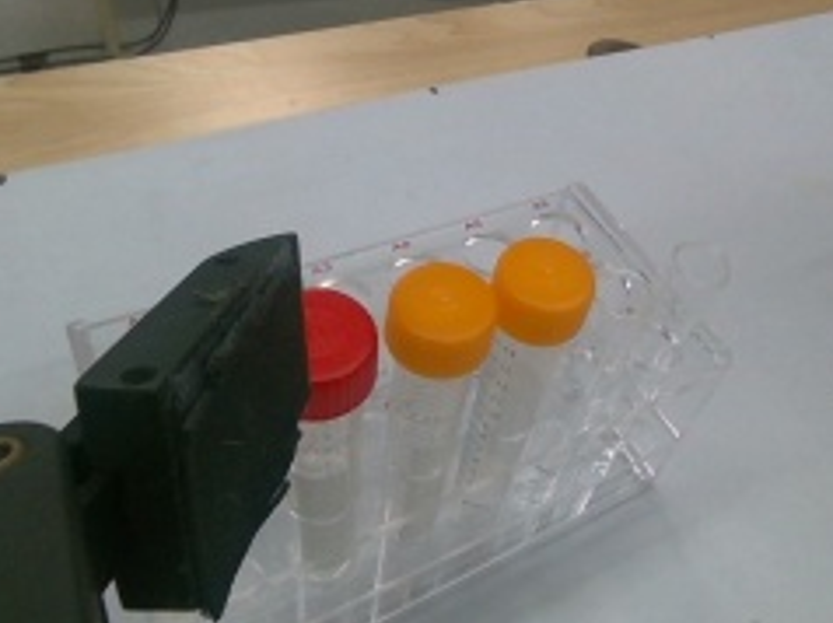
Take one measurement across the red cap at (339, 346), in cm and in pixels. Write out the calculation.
Actual size ~ 2.1 cm
Edges: (339, 292), (339, 414)
Size in the image = 414 - 292 = 122 px
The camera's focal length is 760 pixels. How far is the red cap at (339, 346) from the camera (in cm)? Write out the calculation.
Distance = focal length * actual size / size in the image = 760 * 2.1 / 122 = 13.1 cm
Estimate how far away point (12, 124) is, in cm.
36.2
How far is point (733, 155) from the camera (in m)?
0.40
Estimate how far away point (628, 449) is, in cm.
24.6
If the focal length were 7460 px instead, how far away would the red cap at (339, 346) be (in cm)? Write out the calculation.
Distance = focal length * actual size / size in the image = 7460 * 2.1 / 122 = 128.4 cm
